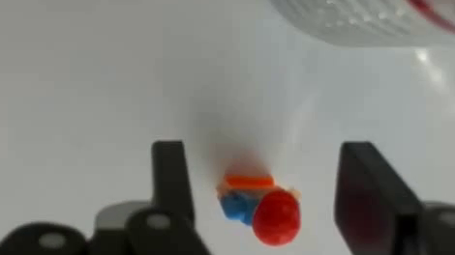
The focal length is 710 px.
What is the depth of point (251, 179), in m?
0.220
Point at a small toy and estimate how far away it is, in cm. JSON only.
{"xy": [258, 204], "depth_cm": 19.4}
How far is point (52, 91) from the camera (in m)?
0.217
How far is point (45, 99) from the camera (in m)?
0.217
